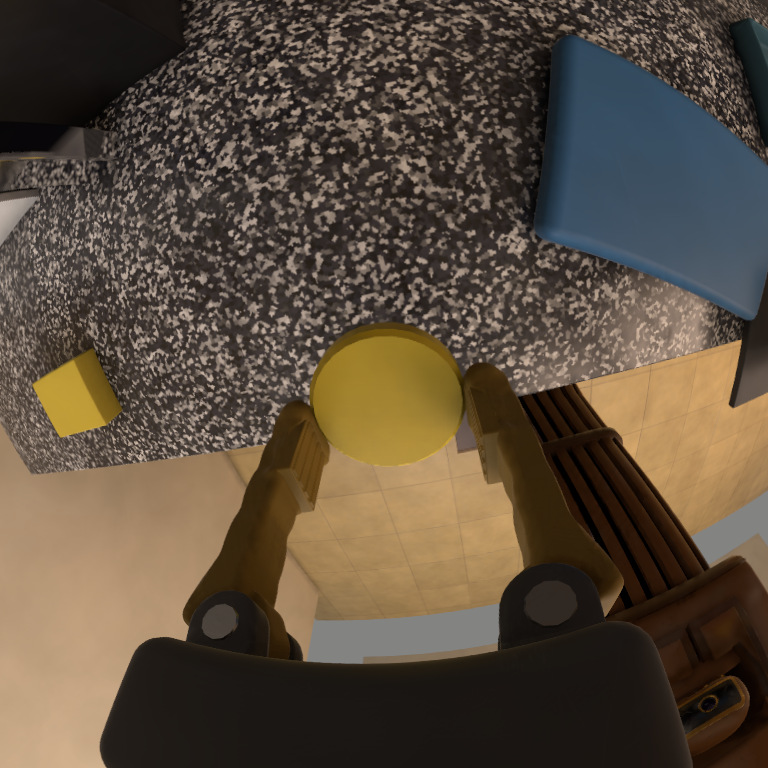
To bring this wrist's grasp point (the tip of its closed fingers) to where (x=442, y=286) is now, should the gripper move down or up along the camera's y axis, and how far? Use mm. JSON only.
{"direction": "up", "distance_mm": 76}

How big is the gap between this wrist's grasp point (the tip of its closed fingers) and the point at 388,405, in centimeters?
1.0

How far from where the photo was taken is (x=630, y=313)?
0.212 meters

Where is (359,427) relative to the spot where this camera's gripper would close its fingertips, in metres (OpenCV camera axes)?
(-0.013, 0.004, -0.004)

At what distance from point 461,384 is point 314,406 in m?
0.055

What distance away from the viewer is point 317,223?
198 mm

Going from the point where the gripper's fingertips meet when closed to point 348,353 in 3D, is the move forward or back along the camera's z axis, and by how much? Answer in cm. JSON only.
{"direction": "back", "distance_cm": 1.8}

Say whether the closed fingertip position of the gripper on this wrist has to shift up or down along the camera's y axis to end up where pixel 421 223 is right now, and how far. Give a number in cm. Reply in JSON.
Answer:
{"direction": "up", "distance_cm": 11.3}

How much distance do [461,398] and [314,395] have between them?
5.4cm

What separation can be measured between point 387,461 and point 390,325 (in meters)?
0.056

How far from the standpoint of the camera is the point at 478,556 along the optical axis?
1.761 meters

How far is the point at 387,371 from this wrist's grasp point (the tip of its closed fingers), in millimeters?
23

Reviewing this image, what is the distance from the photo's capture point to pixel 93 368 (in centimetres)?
23.9

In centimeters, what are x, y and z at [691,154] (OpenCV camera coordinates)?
(21.0, -15.7, 12.6)

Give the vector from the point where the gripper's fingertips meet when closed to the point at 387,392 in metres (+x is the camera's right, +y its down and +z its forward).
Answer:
(-0.002, -0.010, -0.012)

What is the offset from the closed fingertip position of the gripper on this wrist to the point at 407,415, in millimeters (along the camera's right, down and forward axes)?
(6, -1, -8)

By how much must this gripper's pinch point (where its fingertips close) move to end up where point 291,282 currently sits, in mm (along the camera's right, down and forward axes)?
(-65, -80, 81)

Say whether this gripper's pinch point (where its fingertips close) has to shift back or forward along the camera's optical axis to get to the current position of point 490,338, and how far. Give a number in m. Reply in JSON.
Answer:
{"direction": "forward", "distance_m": 0.093}

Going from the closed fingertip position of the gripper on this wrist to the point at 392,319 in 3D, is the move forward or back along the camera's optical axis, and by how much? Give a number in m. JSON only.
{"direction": "forward", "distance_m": 0.090}

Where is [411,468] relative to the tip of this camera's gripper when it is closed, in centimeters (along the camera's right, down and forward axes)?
(11.7, 35.6, 132.5)
